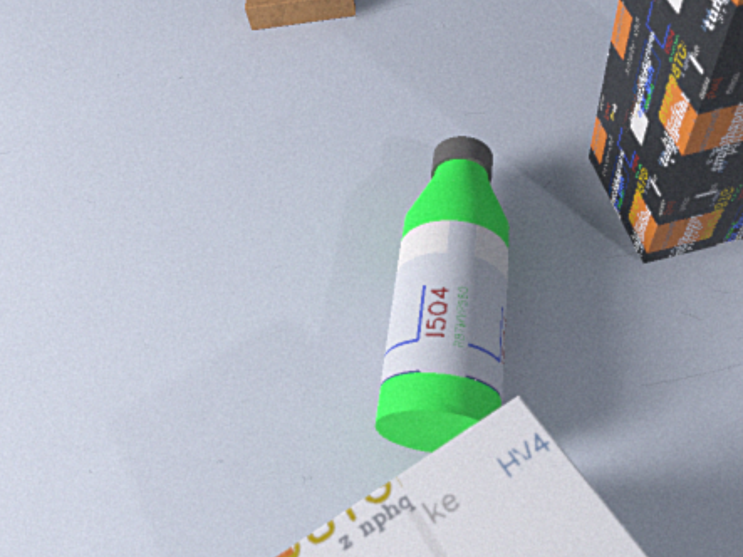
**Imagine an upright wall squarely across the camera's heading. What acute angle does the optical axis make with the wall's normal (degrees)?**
about 57 deg

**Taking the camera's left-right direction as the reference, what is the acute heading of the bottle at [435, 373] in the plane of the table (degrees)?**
about 82 deg

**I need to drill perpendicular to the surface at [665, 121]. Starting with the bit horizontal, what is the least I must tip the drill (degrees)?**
about 0 deg

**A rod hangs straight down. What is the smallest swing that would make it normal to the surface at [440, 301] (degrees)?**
about 4 deg

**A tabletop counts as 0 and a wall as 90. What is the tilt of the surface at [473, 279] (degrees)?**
about 27 deg

